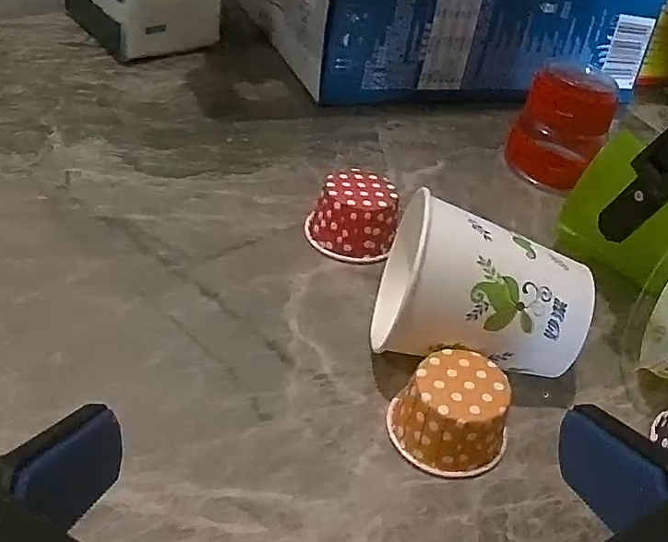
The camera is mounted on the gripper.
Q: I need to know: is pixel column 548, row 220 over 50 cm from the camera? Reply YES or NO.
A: NO
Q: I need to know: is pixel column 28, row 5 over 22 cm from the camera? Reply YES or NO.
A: YES
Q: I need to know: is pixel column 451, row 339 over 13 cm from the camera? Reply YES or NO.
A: YES
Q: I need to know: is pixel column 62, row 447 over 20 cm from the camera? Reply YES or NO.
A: NO
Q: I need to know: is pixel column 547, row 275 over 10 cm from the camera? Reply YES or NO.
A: YES
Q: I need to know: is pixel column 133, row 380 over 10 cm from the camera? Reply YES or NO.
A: YES
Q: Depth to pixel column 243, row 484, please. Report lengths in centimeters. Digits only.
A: 23
